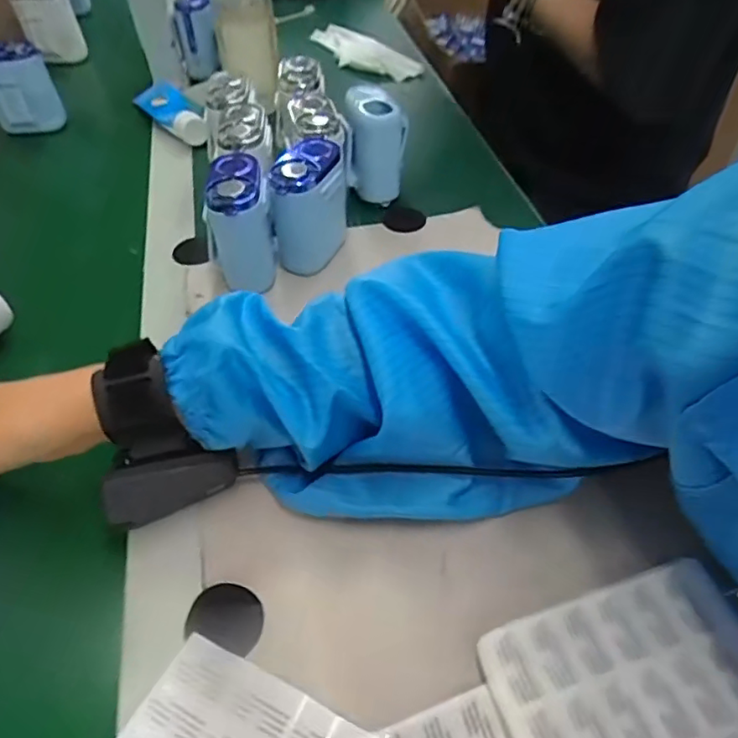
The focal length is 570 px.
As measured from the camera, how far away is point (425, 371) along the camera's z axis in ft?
0.96

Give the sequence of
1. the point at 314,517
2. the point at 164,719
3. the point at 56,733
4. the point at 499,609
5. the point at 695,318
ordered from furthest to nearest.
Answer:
the point at 56,733 > the point at 314,517 > the point at 499,609 > the point at 164,719 > the point at 695,318

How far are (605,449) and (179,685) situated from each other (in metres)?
0.23

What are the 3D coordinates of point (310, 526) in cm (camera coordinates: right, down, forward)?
(-3.2, 8.6, 31.1)

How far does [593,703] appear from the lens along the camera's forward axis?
246 millimetres

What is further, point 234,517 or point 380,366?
point 234,517

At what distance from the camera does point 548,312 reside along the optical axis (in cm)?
23.8

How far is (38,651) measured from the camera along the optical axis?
0.48 metres

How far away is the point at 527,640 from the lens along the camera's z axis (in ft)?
0.86

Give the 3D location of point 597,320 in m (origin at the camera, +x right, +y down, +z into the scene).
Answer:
(0.093, -0.020, 0.230)

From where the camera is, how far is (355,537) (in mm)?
308

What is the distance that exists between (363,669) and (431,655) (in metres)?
0.03

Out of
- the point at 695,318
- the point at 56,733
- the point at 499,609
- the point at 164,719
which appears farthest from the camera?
the point at 56,733

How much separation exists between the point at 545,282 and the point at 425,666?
0.18 metres

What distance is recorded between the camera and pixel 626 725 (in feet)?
0.79

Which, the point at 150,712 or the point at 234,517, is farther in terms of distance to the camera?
the point at 234,517

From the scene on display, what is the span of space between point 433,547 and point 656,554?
0.12 m

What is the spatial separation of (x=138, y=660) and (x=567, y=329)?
0.24 metres

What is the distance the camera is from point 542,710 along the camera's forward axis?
0.24m

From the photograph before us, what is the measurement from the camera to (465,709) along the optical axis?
0.817 feet

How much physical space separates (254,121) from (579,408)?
35.6 centimetres

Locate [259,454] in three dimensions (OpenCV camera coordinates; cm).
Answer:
(-6.3, 4.9, 32.5)
